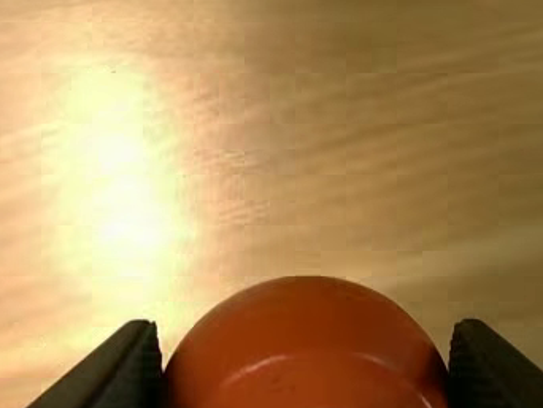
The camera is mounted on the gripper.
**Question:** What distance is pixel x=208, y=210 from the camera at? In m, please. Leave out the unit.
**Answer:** 0.218

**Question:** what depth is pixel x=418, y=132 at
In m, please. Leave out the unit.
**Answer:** 0.211

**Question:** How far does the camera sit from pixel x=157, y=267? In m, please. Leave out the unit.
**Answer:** 0.226

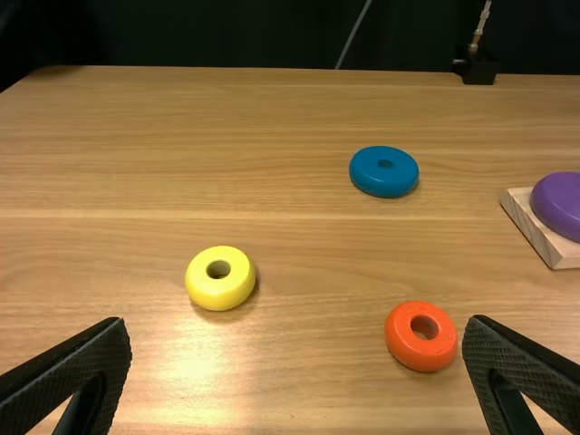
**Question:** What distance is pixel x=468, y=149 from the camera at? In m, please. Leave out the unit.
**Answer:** 0.402

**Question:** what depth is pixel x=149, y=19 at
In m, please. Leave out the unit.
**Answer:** 0.539

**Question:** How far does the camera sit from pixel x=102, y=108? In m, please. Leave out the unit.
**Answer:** 0.457

